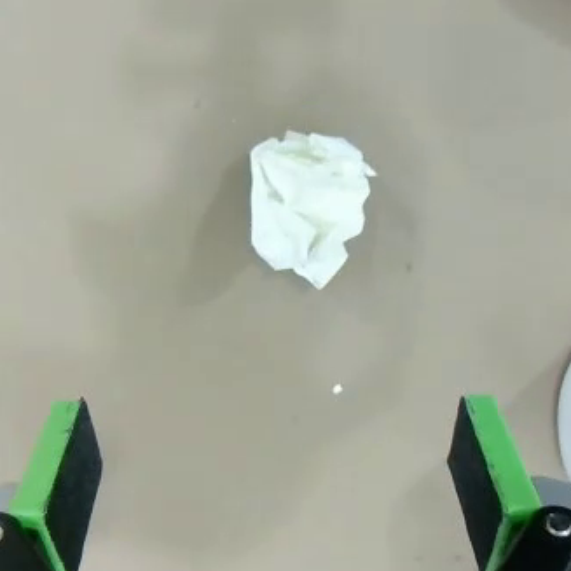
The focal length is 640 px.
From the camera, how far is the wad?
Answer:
approx. 27.2 cm
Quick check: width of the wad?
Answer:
approx. 5.2 cm
